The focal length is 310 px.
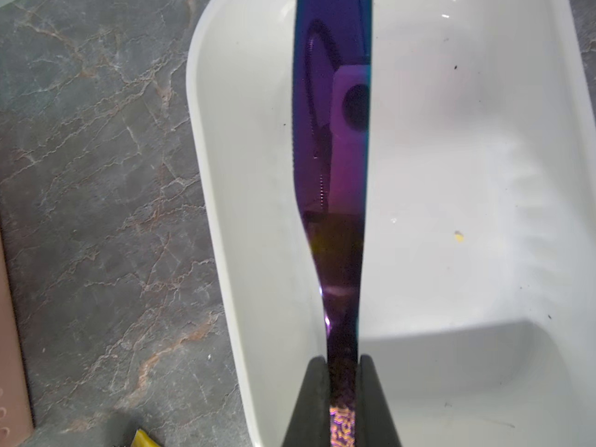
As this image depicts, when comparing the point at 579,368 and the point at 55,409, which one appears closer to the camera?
the point at 579,368

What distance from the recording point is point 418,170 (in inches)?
6.99

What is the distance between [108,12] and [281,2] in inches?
6.97

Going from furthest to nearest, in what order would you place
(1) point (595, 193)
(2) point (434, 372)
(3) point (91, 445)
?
1. (3) point (91, 445)
2. (2) point (434, 372)
3. (1) point (595, 193)

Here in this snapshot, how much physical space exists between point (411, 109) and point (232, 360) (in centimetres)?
20.3

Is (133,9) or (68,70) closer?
(133,9)

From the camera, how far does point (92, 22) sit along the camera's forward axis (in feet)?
0.85

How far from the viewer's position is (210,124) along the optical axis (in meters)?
0.16

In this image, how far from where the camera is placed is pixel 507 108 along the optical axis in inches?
6.18

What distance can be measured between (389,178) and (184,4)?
0.619 feet

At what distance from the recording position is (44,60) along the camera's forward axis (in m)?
0.28

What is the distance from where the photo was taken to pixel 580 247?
0.380ft

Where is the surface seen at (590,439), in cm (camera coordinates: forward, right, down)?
(11.6, 12.0, 8.3)

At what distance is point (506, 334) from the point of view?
16.8 cm

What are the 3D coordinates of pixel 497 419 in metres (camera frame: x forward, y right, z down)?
(0.166, 0.112, 0.103)

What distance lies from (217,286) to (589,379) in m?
0.22

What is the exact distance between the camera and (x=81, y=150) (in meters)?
0.27

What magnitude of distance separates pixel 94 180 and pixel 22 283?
4.47 inches

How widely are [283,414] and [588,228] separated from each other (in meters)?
0.16

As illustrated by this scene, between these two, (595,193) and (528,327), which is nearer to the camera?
(595,193)

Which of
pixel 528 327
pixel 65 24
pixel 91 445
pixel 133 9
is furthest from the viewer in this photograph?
pixel 91 445

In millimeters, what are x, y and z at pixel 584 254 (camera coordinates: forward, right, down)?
(113, 119, 12)

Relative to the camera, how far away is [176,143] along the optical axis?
240 millimetres
